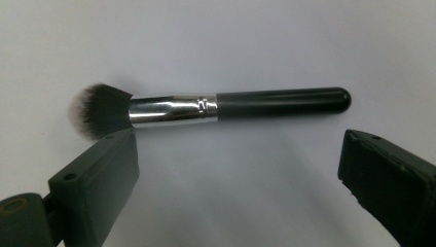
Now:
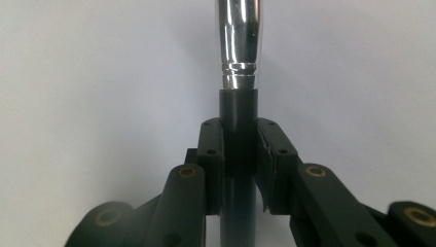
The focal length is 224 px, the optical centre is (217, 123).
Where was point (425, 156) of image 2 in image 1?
[387, 76]
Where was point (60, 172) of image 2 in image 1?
[53, 71]
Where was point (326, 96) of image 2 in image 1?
[311, 13]
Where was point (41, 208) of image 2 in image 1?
[40, 102]
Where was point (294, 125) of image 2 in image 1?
[276, 39]
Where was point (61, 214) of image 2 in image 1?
[58, 108]
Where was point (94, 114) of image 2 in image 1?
[82, 17]
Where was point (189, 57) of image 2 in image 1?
out of view
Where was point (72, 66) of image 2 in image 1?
out of view
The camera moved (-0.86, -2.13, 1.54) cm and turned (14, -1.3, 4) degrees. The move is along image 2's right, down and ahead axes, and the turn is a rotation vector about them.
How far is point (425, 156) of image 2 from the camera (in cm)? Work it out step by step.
Match in image 1: (387, 76)
Lens distortion: small
Corrected for the turn = (387, 76) rotated by (-14, 1.3, -4) degrees = (389, 119)
Shift in y = 119 - 156 = -37 px
Pixels from centre = 119 - 123 = -4 px
Depth = (focal length · move down - pixels from centre · move ahead) / shift = (224 · (-2.13) - (-4) · 1.54) / (-37) = (-477.12 - (-6.16)) / (-37) = -470.96 / (-37) = 12.7 cm
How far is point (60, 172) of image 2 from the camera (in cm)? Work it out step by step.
Match in image 1: (53, 71)
Lens distortion: small
Corrected for the turn = (53, 71) rotated by (-14, 1.3, -4) degrees = (63, 138)
Shift in y = 138 - 172 = -34 px
Pixels from centre = 138 - 123 = 15 px
Depth = (focal length · move down - pixels from centre · move ahead) / shift = (224 · (-2.13) - 15 · 1.54) / (-34) = (-477.12 - 23.1) / (-34) = -500.22 / (-34) = 14.7 cm
